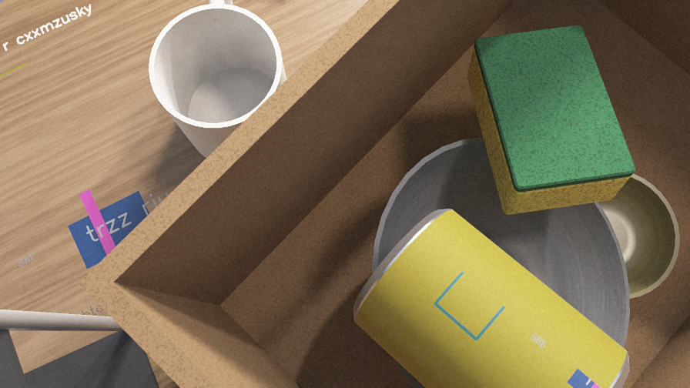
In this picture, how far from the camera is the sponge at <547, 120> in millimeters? Roughly 362 millimeters.
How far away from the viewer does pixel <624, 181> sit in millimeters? Roughly 357 millimeters.
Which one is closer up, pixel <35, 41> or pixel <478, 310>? Pixel <478, 310>.
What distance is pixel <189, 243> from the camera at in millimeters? Roughly 279 millimeters.
